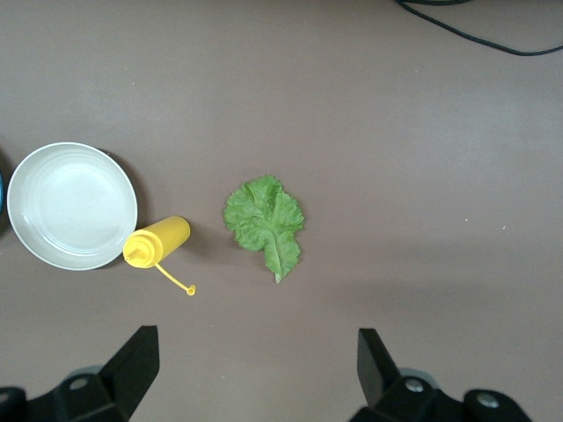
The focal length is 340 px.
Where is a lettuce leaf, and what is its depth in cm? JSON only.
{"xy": [262, 215], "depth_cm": 53.3}
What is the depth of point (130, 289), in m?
0.565
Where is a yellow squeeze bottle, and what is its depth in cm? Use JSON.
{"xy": [151, 243], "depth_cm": 40.2}
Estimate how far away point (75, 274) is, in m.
0.561
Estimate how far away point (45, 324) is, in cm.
57.3
